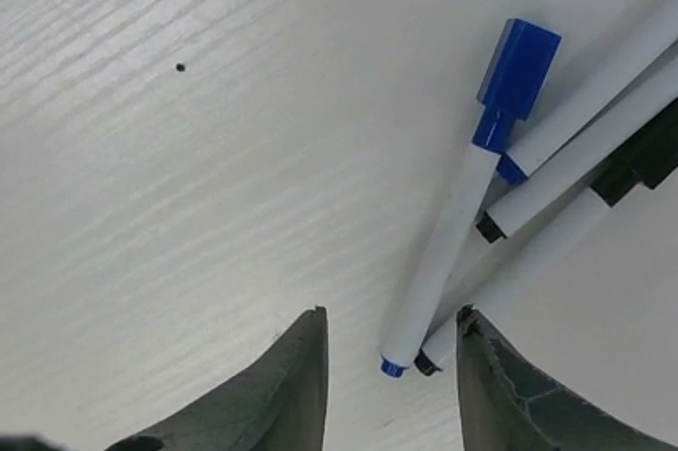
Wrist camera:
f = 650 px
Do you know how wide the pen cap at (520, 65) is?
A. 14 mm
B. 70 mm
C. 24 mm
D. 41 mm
A
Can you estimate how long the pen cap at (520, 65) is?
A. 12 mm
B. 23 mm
B
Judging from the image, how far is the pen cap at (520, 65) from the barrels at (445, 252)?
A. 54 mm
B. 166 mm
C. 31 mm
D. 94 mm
A
